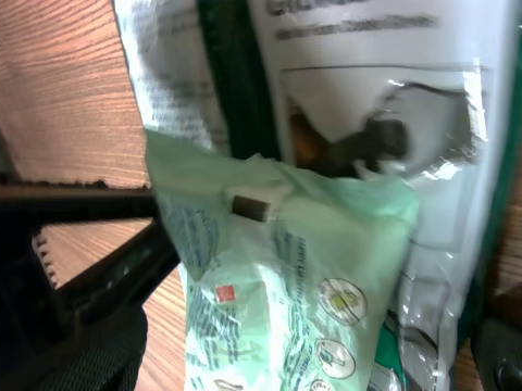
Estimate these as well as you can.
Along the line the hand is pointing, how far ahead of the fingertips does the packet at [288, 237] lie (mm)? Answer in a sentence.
Depth-wise, along the approach, the packet at [288, 237] lies in front of the fingers by 8 millimetres.

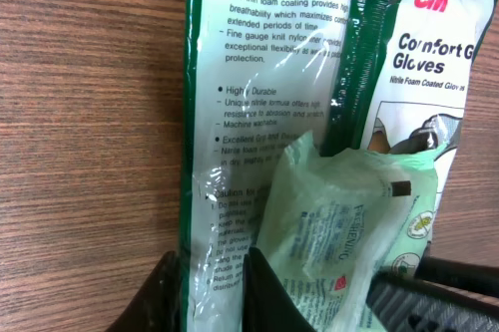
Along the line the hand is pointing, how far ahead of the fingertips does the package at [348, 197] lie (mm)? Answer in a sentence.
Depth-wise, along the approach, the package at [348, 197] lies in front of the fingers by 22 millimetres.

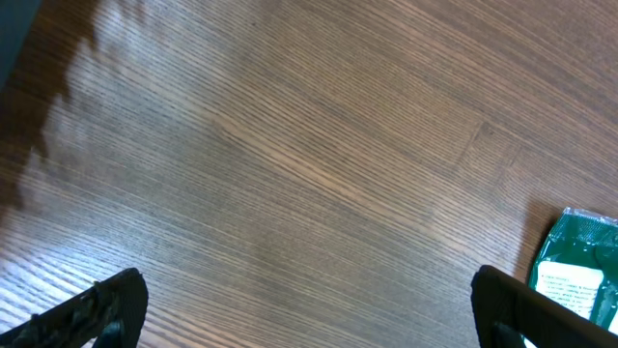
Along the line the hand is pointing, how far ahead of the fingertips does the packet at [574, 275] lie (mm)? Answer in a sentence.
Depth-wise, along the approach, the packet at [574, 275] lies in front of the fingers by 115 millimetres.

